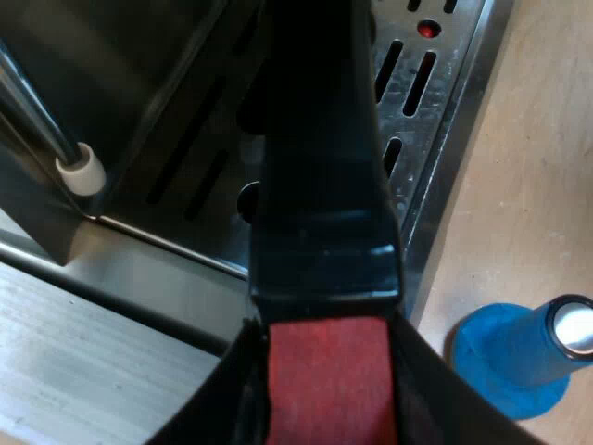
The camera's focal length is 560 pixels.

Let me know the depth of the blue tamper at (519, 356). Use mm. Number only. 214
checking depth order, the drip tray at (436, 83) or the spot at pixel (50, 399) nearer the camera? spot at pixel (50, 399)
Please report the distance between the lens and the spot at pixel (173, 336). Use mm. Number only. 203
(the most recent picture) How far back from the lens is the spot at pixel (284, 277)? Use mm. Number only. 91
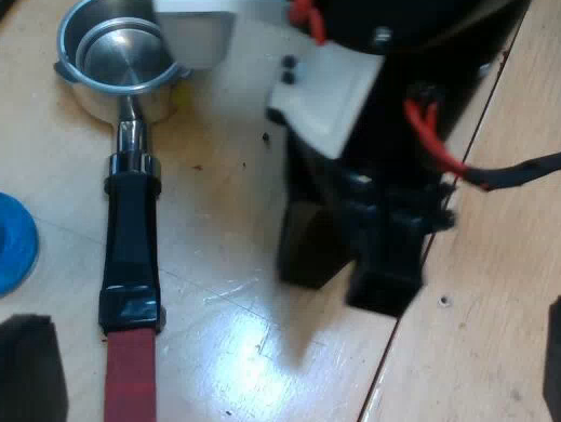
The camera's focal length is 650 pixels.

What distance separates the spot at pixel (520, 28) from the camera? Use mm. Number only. 386
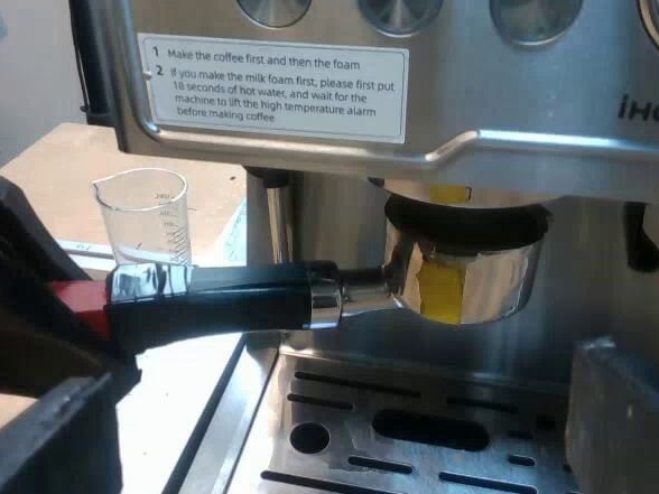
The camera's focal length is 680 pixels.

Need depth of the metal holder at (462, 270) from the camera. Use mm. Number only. 245
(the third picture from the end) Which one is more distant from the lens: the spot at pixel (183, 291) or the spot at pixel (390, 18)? spot at pixel (390, 18)
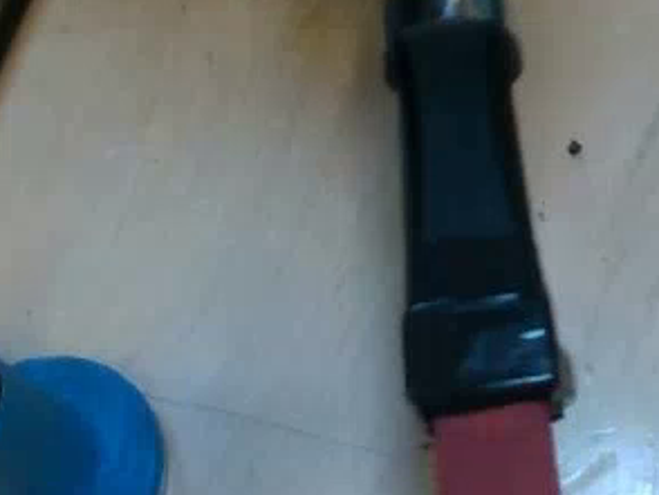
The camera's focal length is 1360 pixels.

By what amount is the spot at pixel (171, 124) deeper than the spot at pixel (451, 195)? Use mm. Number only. 117
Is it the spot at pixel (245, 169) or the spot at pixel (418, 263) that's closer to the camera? spot at pixel (418, 263)
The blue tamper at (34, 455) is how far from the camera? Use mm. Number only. 277
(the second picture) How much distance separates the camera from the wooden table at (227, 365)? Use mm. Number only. 303
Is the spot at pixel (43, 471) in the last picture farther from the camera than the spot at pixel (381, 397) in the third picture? Nope.
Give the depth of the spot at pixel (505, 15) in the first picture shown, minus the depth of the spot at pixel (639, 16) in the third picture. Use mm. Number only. 114
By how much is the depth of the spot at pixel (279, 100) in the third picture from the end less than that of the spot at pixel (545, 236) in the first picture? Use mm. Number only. 78
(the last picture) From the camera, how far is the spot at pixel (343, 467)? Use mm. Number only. 313
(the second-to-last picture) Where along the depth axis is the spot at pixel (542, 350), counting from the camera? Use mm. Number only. 345
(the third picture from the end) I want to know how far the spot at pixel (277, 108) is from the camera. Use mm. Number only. 207
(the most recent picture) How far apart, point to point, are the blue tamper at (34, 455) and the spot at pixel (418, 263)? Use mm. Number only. 95
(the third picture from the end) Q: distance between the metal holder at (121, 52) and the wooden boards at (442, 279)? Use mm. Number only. 196
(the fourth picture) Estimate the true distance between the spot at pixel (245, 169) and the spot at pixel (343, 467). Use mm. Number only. 80
